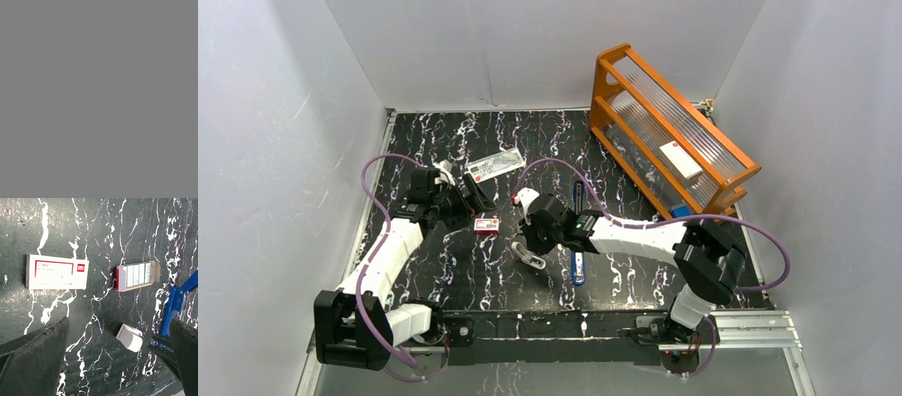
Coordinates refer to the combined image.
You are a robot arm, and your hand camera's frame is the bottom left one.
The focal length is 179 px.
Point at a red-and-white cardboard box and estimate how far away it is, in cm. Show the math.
Position in the image: (57, 272)
Endpoints: (25, 271), (86, 277)
Size in the image = √((86 − 25)² + (277 − 271)²) = 61 px
True size ≈ 6.9 cm
Depth = focal length × true size ÷ size in the image = 179 × 6.9 ÷ 61 = 20.2 cm
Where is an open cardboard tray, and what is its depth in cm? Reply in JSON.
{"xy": [156, 270], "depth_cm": 30.9}
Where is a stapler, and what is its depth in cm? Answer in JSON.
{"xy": [197, 278], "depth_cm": 33.7}
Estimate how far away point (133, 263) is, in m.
0.29
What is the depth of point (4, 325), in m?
0.20
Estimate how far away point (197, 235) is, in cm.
38.3
